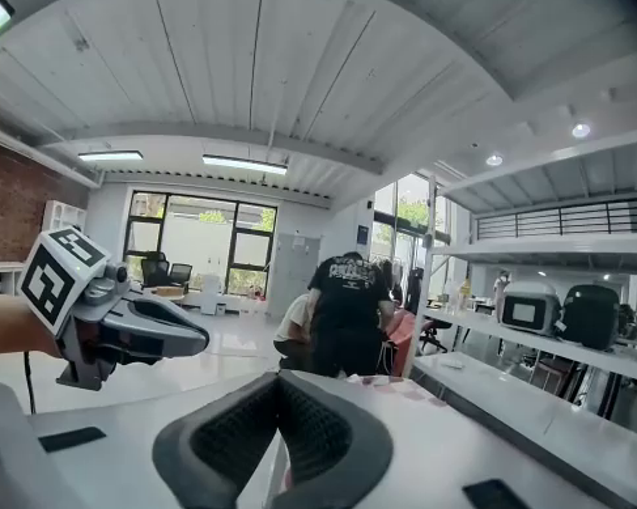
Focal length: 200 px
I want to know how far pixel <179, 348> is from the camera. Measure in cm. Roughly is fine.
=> Close to 15 centimeters.
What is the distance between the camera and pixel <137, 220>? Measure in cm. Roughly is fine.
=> The camera is 328 centimeters from pixel <137, 220>.
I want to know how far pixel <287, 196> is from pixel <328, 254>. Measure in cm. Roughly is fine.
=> Straight line: 160 centimeters.
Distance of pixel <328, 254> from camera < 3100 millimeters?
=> No
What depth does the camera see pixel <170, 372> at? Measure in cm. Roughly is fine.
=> Roughly 141 centimeters from the viewpoint.
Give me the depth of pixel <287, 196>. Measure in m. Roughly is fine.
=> Maybe 4.26 meters.
